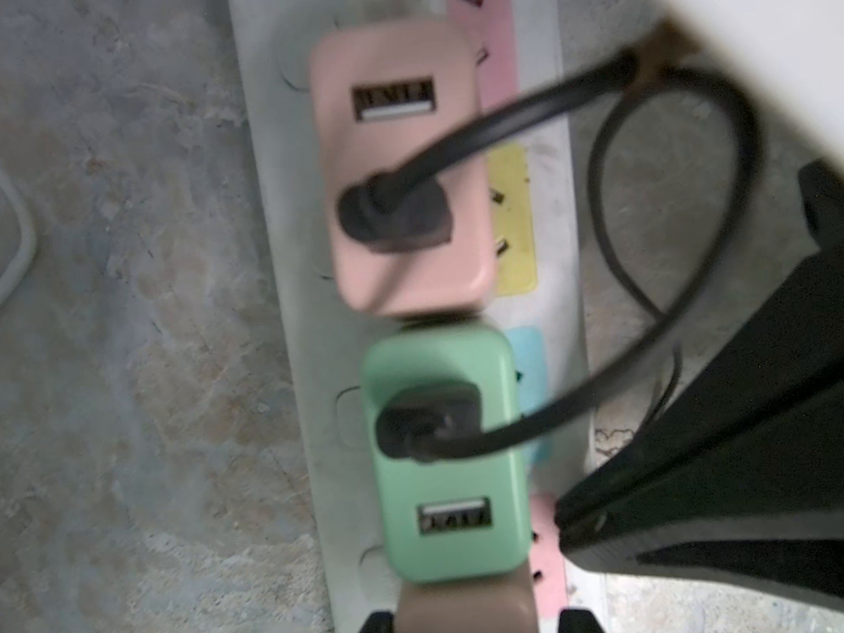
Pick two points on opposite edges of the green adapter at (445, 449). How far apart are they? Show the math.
Actual size ≈ 4.0 cm
Edges: (432, 326), (460, 578)
Apparent size = √((460 - 432)² + (578 - 326)²) = 254 px
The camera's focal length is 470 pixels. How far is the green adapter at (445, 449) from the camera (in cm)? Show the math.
Depth = focal length × actual size / apparent size = 470 × 4.0 / 254 = 7.4 cm
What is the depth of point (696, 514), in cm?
8.9
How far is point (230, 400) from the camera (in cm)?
15.1
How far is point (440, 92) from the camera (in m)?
0.07
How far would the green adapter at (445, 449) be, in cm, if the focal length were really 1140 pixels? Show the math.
Depth = focal length × actual size / apparent size = 1140 × 4.0 / 254 = 18.0 cm
